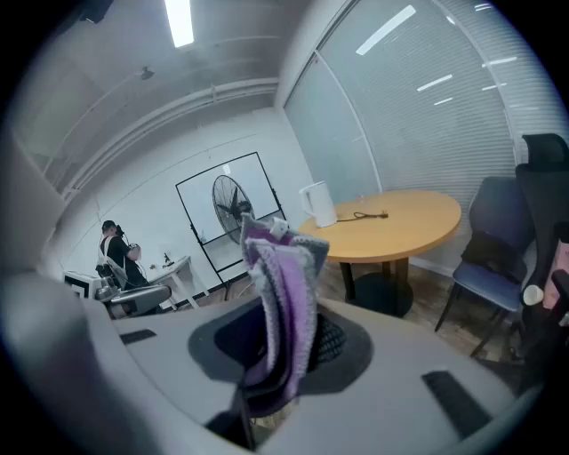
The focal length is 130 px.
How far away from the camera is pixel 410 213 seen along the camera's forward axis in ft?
1.659

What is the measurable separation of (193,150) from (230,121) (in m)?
0.796

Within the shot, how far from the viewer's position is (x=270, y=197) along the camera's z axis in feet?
6.149

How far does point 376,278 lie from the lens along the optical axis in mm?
1102

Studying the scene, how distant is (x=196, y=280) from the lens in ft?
6.339

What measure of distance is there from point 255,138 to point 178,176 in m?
1.401

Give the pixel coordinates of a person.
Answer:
(116, 252)

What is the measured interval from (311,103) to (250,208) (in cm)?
149.3

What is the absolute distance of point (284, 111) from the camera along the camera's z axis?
182.3 cm

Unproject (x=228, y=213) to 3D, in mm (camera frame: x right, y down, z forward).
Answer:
(-626, -140, 1379)

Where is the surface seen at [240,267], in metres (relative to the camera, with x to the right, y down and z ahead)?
(-0.778, 0.692, 2.177)

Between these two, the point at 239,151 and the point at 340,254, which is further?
the point at 239,151

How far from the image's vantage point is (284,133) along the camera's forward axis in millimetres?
2065

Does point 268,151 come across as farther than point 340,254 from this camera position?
Yes

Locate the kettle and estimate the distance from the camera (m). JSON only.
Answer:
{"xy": [317, 203], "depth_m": 0.748}

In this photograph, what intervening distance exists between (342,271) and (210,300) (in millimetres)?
2062

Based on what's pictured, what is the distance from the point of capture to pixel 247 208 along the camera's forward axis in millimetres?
1396

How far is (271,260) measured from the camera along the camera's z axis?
0.074 meters

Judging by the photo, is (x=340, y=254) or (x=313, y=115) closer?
(x=340, y=254)
